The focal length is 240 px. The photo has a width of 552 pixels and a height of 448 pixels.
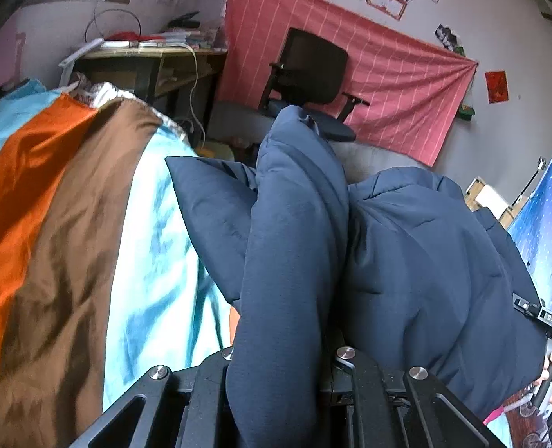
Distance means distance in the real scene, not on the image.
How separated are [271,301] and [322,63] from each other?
1.565 meters

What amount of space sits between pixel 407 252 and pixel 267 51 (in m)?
1.586

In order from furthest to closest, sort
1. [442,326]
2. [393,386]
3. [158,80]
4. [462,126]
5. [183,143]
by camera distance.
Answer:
[462,126], [158,80], [183,143], [442,326], [393,386]

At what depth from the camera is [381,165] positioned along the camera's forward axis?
183.9 cm

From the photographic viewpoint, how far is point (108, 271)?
0.278 metres

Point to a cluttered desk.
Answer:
(148, 56)

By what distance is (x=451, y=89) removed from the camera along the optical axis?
1.308 metres

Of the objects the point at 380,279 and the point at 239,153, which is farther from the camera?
the point at 239,153

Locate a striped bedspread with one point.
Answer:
(62, 224)

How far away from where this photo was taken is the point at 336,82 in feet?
4.332

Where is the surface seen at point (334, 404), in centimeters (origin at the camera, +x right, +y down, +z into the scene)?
(1.7, 5.4, 5.6)

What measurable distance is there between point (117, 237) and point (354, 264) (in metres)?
0.323

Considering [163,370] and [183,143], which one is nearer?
[163,370]

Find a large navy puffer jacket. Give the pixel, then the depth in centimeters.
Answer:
(422, 262), 14.3 centimeters

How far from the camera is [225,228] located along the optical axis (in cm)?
14.5

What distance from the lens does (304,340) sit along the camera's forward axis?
0.209 ft

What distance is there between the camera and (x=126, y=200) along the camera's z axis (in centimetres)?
32.4

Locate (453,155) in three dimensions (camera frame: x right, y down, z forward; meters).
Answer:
(1.561, -0.662, 1.659)

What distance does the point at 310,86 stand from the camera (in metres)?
1.307

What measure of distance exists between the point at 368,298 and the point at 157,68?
73.6 cm
